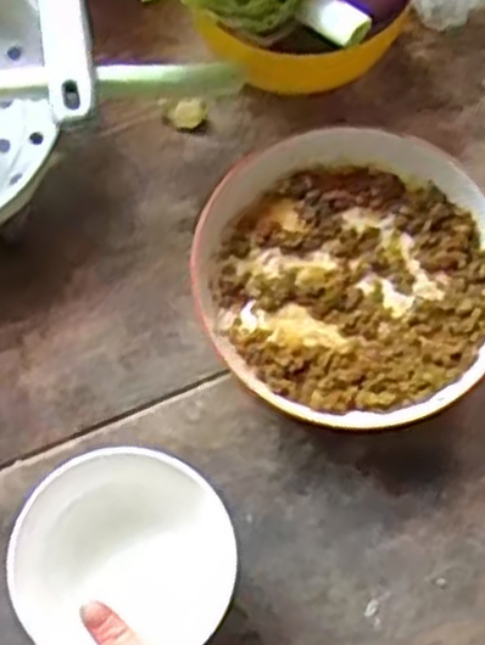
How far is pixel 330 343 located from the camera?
0.64 m

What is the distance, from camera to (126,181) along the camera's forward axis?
0.69 m

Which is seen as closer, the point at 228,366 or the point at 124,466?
the point at 124,466

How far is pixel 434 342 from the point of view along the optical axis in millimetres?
640

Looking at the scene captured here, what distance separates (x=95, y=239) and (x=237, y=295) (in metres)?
0.11

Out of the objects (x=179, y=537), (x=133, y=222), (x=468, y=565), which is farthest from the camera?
(x=133, y=222)

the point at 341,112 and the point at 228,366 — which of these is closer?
the point at 228,366

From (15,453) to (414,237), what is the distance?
11.94 inches

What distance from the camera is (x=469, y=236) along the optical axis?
661mm

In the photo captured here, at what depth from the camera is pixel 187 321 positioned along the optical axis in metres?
0.65

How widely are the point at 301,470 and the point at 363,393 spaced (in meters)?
0.06

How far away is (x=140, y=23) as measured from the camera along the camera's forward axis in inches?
28.10

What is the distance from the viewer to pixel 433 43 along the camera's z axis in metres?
0.73

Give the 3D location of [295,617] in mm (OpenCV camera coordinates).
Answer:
(33, 185, 594)

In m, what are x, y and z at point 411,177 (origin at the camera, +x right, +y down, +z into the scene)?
(0.114, -0.098, 0.674)

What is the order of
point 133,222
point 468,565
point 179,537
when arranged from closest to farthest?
point 179,537 → point 468,565 → point 133,222

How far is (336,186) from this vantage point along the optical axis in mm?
674

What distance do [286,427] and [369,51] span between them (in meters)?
0.25

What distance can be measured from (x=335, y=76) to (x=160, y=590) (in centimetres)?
36.1

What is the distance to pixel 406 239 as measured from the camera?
0.67 m

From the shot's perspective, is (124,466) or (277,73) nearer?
(124,466)

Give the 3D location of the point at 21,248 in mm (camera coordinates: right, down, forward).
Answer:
(-152, -50, 658)

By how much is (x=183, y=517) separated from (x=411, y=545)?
15.8 cm
